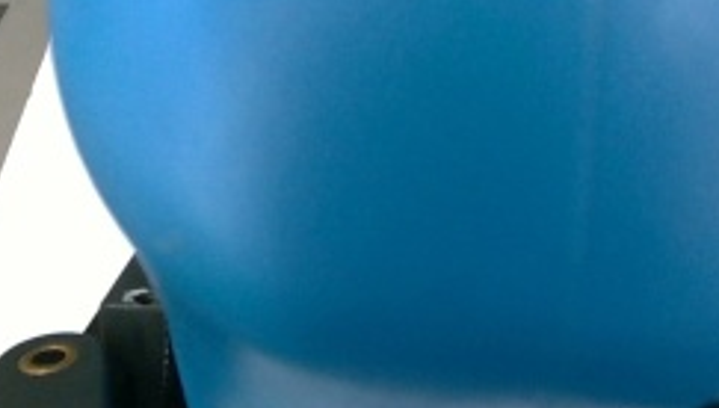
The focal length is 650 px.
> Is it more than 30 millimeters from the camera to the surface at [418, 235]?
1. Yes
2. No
1
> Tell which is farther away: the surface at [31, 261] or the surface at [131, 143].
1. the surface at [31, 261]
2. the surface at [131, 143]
1
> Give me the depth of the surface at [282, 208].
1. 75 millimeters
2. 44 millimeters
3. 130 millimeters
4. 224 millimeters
2
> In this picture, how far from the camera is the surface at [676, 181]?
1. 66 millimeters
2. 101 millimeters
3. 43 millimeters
3
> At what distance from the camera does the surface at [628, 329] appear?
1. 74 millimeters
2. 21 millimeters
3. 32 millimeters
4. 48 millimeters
4
